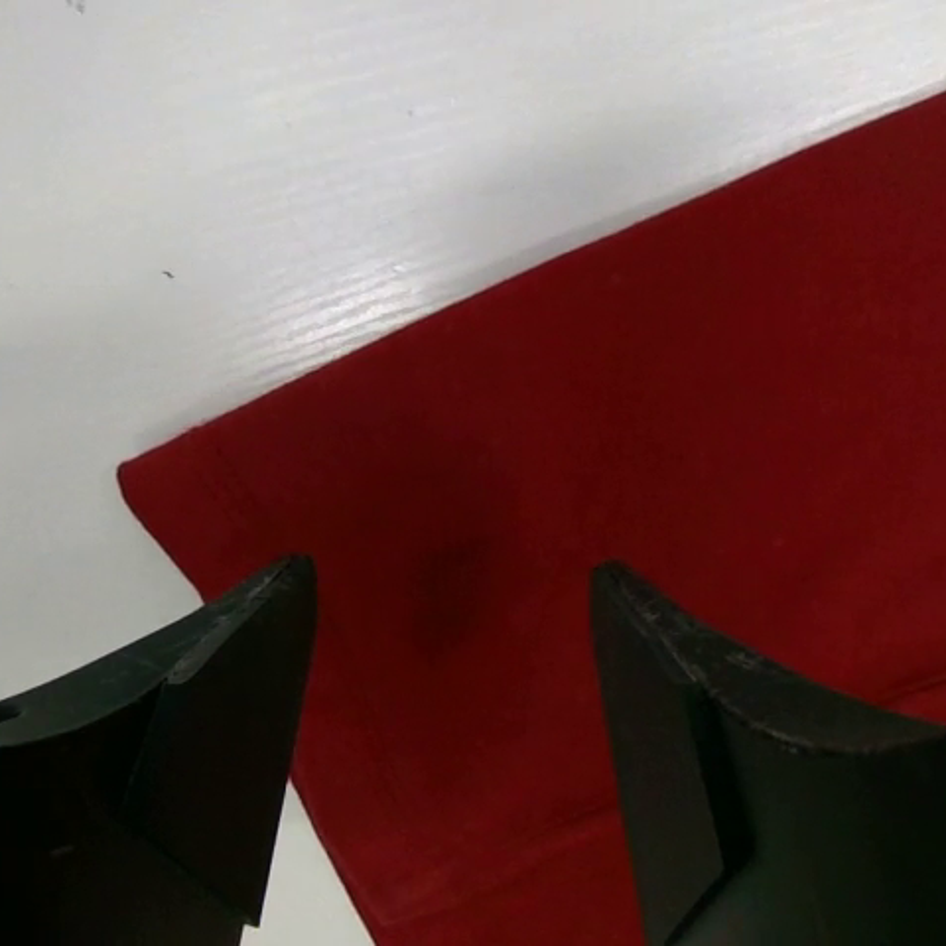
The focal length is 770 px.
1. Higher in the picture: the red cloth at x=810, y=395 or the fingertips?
the red cloth at x=810, y=395
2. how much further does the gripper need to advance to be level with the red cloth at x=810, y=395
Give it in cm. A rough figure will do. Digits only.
5
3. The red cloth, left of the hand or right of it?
right
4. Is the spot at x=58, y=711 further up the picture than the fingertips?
no
